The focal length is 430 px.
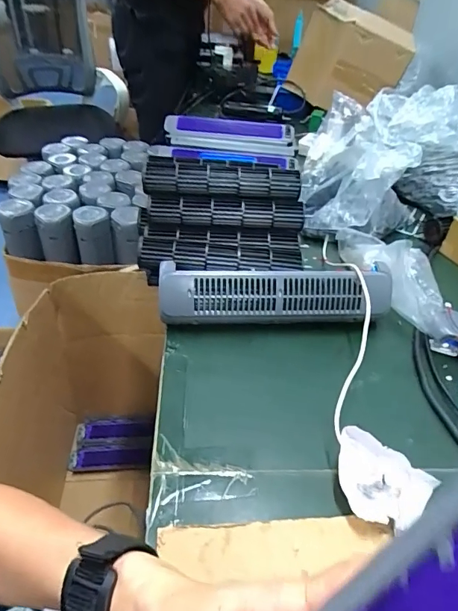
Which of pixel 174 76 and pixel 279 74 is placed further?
pixel 279 74

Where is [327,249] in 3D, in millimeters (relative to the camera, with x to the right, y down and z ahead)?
(169, -97, 737)

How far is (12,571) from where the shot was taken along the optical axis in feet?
0.88

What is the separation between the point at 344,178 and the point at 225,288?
0.952 feet

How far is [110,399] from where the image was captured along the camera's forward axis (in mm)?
1145

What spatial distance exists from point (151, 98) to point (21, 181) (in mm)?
453

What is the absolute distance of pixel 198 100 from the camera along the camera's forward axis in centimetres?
115.0

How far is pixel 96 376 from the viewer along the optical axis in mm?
1125

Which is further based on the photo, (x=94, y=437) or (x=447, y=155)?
(x=94, y=437)

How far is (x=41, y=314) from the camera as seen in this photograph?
3.039 feet

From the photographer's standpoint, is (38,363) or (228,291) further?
(38,363)

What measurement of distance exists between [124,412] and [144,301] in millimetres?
365

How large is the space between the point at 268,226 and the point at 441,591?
0.50m

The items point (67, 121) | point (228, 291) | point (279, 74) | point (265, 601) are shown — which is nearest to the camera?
point (265, 601)

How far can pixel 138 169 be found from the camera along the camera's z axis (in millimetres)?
1074

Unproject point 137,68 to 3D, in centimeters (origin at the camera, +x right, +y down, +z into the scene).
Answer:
(-25.2, -65.2, 117.8)

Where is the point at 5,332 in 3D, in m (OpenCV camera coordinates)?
(-0.560, 0.066, 1.072)

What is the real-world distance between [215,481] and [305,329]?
238 millimetres

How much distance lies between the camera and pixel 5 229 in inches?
36.62

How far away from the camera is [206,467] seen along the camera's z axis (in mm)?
417

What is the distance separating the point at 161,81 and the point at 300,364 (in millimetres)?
991

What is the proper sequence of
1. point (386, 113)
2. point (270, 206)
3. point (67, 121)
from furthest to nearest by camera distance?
point (67, 121) > point (386, 113) > point (270, 206)

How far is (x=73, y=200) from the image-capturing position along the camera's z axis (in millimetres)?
954
